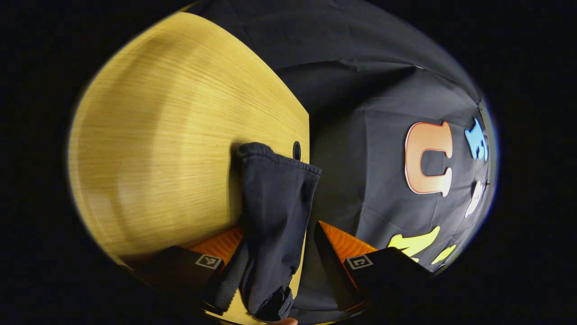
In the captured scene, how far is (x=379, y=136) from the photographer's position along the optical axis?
1.186 ft

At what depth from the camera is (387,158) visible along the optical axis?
357mm

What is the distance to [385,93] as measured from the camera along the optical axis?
13.64 inches

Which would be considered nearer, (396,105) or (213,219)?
(213,219)

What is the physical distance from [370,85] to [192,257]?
61.6cm

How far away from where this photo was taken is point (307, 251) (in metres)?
0.479

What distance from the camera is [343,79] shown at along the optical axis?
41.8 cm

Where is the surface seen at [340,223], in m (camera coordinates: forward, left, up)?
(0.420, -0.177, -0.221)

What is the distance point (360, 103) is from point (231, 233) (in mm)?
496

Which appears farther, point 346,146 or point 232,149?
point 346,146

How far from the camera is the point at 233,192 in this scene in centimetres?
12.8

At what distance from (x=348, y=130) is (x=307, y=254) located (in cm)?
54.8

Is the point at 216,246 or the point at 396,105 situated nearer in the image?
the point at 216,246

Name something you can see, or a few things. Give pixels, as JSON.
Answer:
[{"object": "dark jeans", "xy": [275, 203]}, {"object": "pale wooden table", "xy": [171, 135]}]

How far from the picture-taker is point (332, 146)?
1.376ft

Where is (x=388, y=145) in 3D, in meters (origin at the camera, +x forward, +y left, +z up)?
(0.354, -0.305, 0.068)

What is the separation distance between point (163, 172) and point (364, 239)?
0.559m

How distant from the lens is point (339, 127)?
0.409 m
